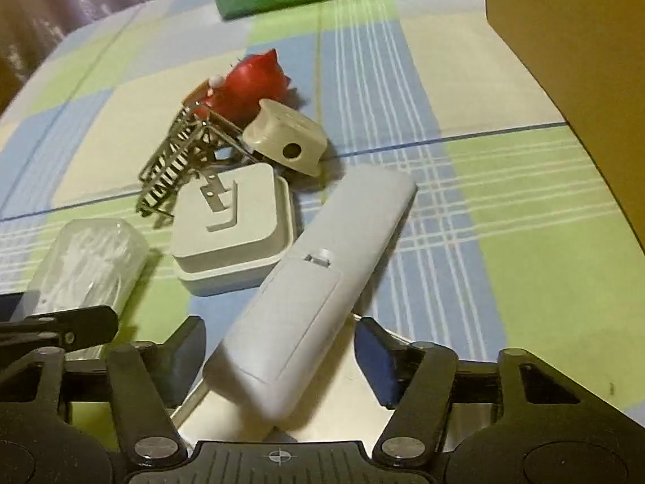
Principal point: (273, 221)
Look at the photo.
What would the coordinates of the white remote be in the camera's reference frame (x right, y up, z backward), in millimetres?
-2, -47, -153
